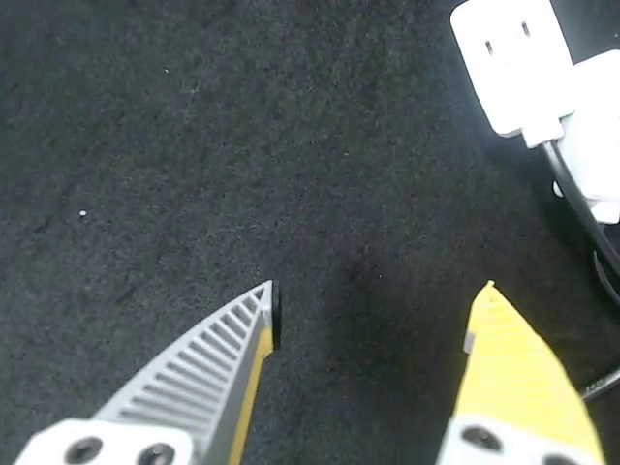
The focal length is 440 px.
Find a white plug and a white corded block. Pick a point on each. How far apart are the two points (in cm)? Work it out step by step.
White plug: at (511, 41), depth ≈ 15.0 cm
White corded block: at (588, 144), depth ≈ 14.8 cm
Difference in the image plane ≈ 4.4 cm
Depth difference = 15.0 - 14.8 = 0.2 cm
Distance = √(difference in the image plane² + depth difference²) = √(4.4² + 0.2²) = 4.4 cm
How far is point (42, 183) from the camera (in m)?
0.165
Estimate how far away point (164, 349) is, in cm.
15.9
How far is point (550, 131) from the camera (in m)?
0.149
